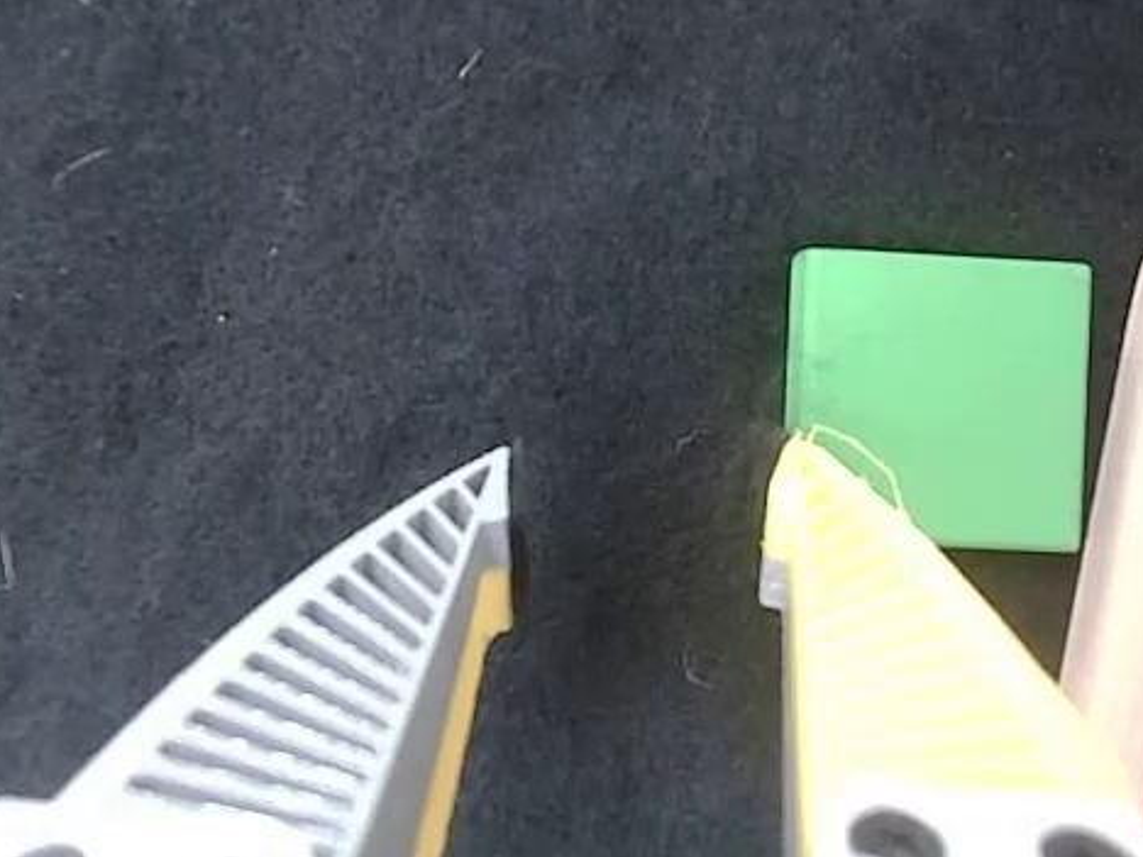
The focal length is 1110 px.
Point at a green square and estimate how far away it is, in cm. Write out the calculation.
Position in the image: (941, 394)
Endpoints: (786, 394), (1088, 405)
Apparent span = √((1088 - 786)² + (405 - 394)²) = 302 px
Actual span ≈ 3.5 cm
Distance = focal length · actual span / apparent span = 1110 · 3.5 / 302 = 12.9 cm
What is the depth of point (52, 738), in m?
0.135
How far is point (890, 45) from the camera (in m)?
0.140
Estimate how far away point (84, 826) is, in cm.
7.5
